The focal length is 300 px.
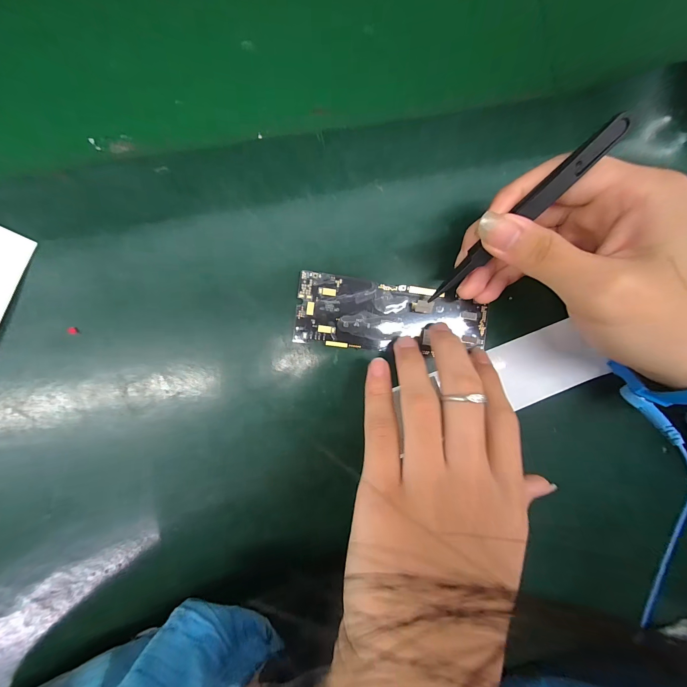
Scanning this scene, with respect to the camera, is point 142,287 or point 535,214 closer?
point 535,214

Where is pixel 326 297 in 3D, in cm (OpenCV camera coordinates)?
(-1.1, -2.9, 19.1)

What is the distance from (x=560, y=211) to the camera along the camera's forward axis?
0.163 metres

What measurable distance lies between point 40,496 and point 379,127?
0.315 metres

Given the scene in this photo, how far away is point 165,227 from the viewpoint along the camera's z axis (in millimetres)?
183

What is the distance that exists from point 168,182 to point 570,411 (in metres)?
0.338

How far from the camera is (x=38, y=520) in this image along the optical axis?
185 mm

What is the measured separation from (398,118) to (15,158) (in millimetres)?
234

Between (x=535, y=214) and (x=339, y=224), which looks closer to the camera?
(x=535, y=214)

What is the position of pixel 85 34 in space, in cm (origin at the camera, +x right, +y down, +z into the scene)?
(-16.5, -19.6, 19.1)

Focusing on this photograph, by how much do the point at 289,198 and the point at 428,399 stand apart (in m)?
0.147

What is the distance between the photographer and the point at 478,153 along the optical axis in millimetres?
198

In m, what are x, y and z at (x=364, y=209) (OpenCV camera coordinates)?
(0.013, -0.086, 0.193)

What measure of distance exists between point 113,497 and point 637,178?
32.7cm

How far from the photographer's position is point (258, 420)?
0.637ft

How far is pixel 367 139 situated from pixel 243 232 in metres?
0.098

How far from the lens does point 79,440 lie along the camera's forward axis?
0.606ft

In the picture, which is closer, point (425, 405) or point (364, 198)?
point (425, 405)

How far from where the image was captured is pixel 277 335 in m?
0.194

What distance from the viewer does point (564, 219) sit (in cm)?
16.5

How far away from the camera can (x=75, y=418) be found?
0.185m
